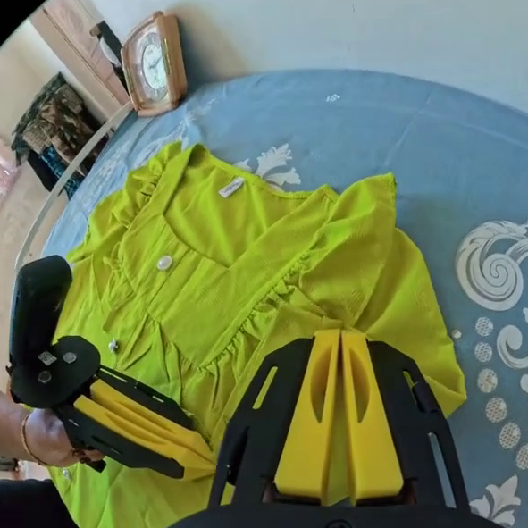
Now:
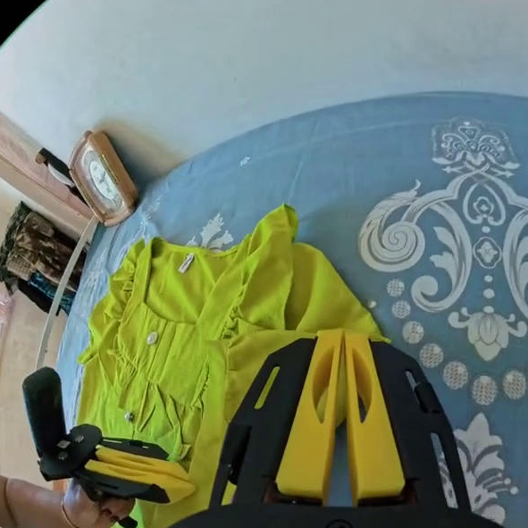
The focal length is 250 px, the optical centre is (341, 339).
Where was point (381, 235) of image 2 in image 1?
[483, 260]
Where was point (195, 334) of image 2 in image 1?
[225, 280]
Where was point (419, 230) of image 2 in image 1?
[520, 274]
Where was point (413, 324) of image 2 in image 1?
[489, 372]
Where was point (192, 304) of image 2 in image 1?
[229, 241]
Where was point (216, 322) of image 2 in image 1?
[260, 278]
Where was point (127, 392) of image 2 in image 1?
[116, 315]
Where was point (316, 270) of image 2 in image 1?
[409, 271]
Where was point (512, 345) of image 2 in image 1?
out of view
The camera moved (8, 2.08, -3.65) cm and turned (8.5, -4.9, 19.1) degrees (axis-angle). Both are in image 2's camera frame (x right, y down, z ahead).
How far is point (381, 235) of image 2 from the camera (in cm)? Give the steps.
Match in image 1: (483, 260)
Lens distortion: too large to triangulate
Estimated depth ≈ 23.7 cm
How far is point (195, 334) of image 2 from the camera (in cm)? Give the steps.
Match in image 1: (225, 280)
Lens distortion: too large to triangulate
Estimated depth ≈ 29.1 cm
